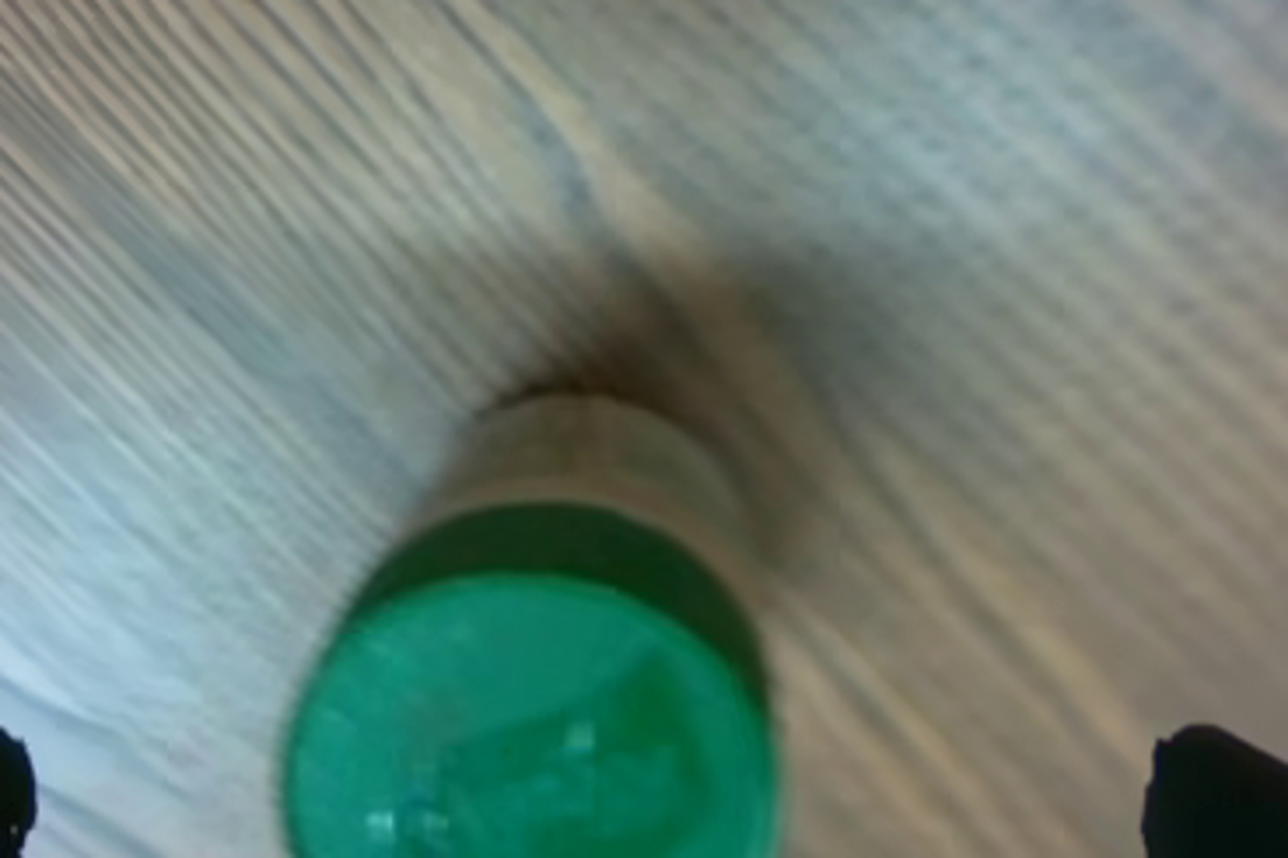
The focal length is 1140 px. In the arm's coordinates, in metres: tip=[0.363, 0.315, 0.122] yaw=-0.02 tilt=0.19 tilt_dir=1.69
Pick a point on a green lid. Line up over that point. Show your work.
Green lid: at (533, 768)
Going straight down, the gripper lands at: (615, 575)
Gap right in the picture ≈ -0.010 m
Gap up in the picture ≈ -0.021 m
Picture right, in the arm's axes = (cos(yaw), sin(yaw)) = (cos(-0.02), sin(-0.02)) = (1.000, -0.020)
Picture up, in the arm's axes = (-sin(yaw), cos(yaw)) = (0.020, 1.000)
Move = gap right · picture right + gap up · picture up = -0.010 · (1.000, -0.020) + (-0.021) · (0.020, 1.000) = (-0.010, -0.021) m
Goal = tip + move = (0.363, 0.315) + (-0.010, -0.021) = (0.353, 0.294) m
Length of the move = √((-0.010)² + (-0.021)²) = 0.023 m
Lined up to begin with (within 0.02 m)? 0.023 ≥ 0.02, so no
